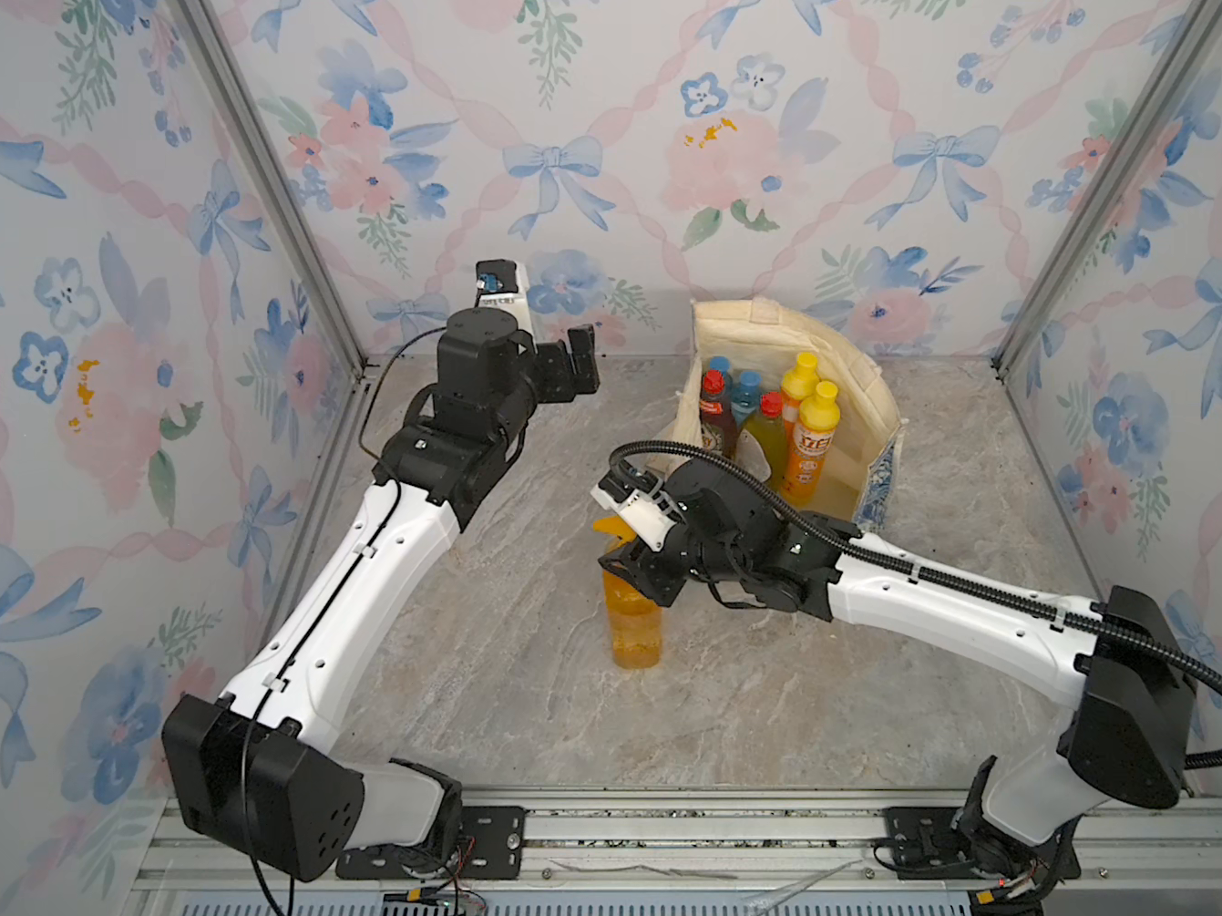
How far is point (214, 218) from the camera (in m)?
0.876
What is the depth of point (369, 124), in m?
0.934
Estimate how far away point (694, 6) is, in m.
0.837
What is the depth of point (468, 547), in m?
0.996
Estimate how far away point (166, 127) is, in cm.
78.9
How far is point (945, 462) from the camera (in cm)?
110.1
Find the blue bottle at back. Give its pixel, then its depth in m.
(744, 396), 1.007 m
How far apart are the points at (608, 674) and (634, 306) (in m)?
0.617
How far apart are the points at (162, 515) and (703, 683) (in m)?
0.665
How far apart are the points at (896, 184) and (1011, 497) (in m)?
0.510
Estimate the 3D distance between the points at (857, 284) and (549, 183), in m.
0.536
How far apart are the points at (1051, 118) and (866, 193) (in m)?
0.251
